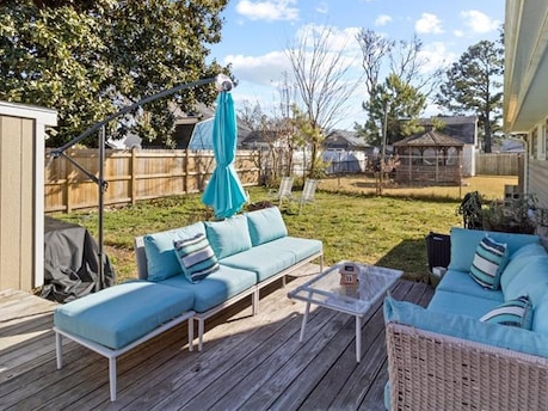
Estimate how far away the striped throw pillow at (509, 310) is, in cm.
204.7
